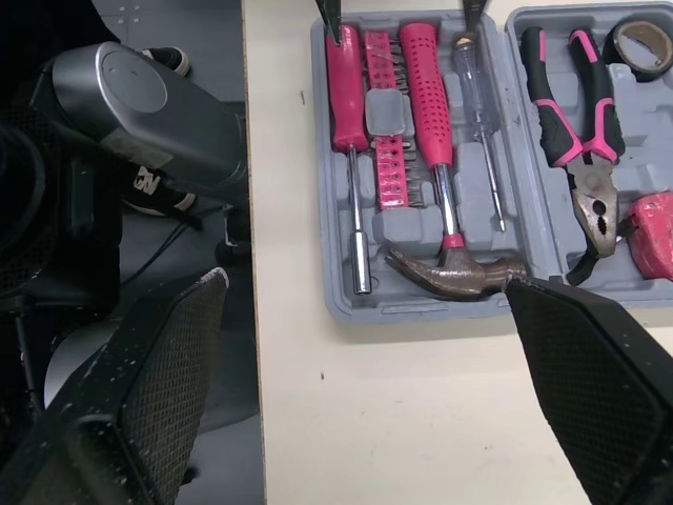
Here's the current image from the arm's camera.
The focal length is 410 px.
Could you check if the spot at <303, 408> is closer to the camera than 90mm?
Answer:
no
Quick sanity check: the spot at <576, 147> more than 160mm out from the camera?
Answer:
yes
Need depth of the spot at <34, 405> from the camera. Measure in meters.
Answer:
0.260m
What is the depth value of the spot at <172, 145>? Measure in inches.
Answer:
14.4in
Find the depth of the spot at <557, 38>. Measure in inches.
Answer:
10.7in
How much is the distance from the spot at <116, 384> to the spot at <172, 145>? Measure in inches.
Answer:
13.8in
